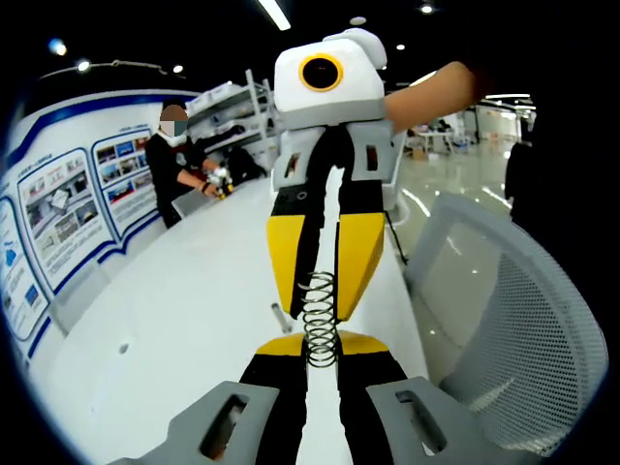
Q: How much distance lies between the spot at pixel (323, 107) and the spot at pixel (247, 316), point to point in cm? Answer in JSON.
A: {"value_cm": 34.5}
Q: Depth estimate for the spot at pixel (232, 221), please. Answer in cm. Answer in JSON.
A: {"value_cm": 84.7}
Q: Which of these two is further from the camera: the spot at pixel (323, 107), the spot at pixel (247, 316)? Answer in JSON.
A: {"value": "spot at pixel (247, 316)"}
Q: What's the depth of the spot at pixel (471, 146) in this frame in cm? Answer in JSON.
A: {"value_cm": 432.9}
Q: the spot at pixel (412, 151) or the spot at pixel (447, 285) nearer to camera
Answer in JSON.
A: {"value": "spot at pixel (447, 285)"}
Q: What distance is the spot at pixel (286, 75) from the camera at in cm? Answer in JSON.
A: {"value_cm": 10.2}
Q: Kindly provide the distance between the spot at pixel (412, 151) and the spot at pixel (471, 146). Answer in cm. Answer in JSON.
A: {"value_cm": 231.1}
